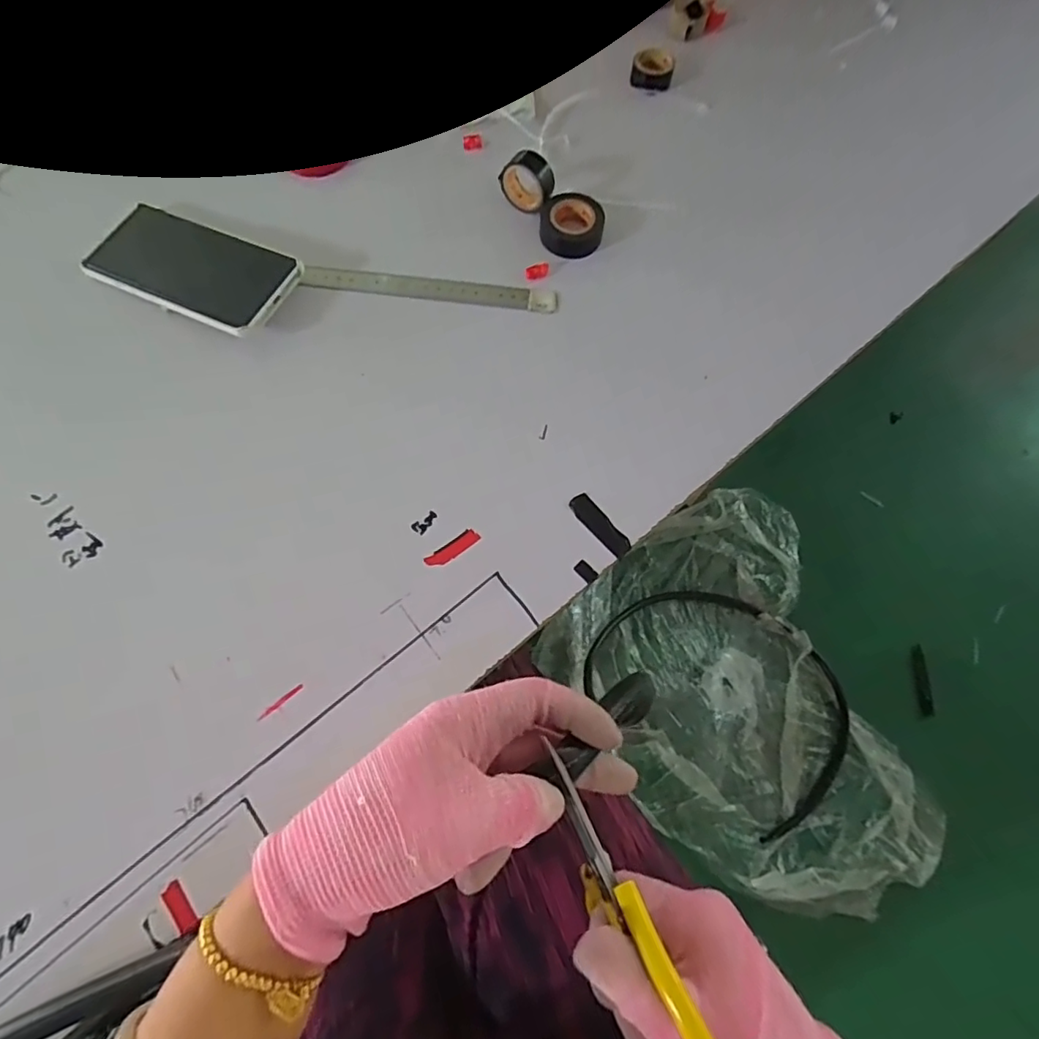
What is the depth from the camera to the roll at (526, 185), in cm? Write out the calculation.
Opposite edges: (547, 161), (508, 201)
Physical size across the view ≈ 4.6 cm
Apparent size = √((547 − 508)² + (201 − 161)²) = 56 px
Focal length ≈ 550 px
Distance from the camera = focal length × physical size / apparent size = 550 × 4.6 / 56 = 45.2 cm
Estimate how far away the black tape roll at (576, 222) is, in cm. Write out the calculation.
Opposite edges: (572, 192), (572, 260)
Physical size across the view ≈ 5.6 cm
Apparent size = 260 − 192 = 68 px
Distance from the camera = focal length × physical size / apparent size = 550 × 5.6 / 68 = 45.3 cm
